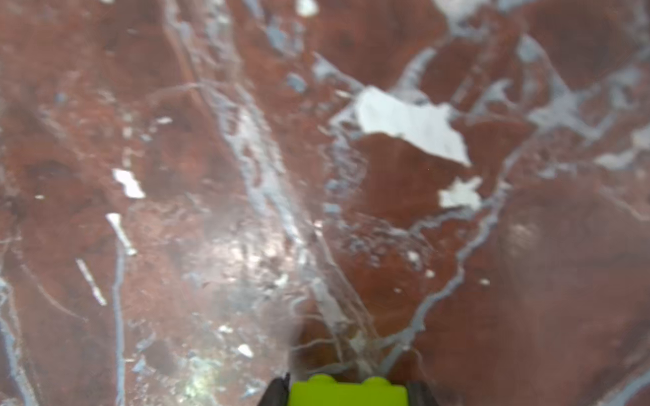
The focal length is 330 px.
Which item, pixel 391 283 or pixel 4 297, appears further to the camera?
pixel 4 297

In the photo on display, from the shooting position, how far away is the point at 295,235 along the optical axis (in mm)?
88

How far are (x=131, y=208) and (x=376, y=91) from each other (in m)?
0.072

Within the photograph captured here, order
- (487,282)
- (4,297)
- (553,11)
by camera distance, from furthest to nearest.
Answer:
(4,297) → (487,282) → (553,11)

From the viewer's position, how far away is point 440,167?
7.6 cm

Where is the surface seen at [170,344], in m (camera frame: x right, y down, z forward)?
(-0.048, 0.041, 0.108)

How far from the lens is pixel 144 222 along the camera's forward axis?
9.6 centimetres

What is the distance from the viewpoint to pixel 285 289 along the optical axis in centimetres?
9.4

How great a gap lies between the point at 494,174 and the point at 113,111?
3.66 inches

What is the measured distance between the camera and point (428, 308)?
0.290 feet

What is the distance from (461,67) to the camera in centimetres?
6.9

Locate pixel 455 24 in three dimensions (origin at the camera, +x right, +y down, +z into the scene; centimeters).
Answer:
(2.7, -3.4, 6.7)

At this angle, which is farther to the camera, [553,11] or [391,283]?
[391,283]

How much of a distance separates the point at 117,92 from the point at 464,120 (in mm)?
82

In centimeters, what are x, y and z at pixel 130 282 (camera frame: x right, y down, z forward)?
(-5.7, 2.2, 10.3)

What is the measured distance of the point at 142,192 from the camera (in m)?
0.092

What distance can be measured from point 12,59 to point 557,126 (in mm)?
129

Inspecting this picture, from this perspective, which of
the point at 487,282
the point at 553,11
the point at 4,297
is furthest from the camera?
the point at 4,297

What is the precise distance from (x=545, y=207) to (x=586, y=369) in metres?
0.046

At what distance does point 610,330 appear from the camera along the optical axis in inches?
3.19

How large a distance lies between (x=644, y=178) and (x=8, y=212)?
0.164 metres

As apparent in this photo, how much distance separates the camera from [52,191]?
0.098m
